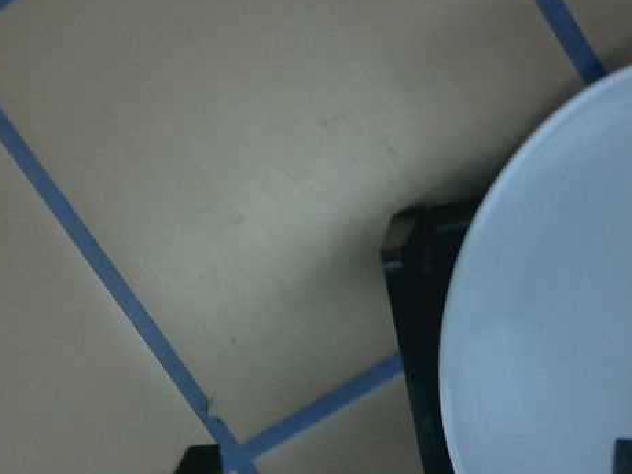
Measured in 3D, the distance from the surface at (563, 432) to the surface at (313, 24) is 20.0 cm.
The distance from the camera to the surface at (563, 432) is 25.3 cm.
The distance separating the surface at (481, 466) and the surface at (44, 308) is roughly 21.9 cm.
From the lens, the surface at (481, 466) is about 23.2 cm away.
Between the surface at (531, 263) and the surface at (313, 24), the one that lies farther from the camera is the surface at (313, 24).
